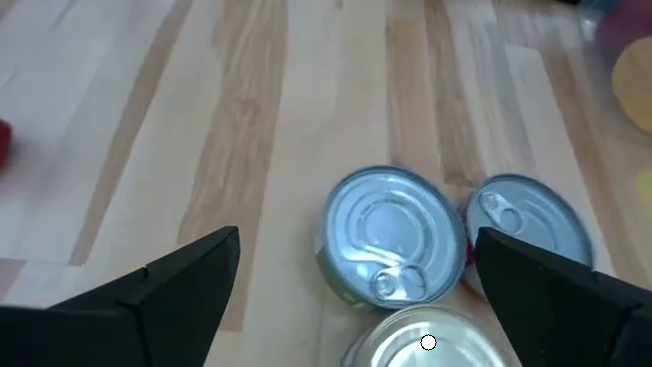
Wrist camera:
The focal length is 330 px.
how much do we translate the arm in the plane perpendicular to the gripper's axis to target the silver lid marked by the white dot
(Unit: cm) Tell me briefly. Just 3.8cm right and 7.1cm down.
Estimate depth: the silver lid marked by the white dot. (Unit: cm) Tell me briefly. 15.9cm.
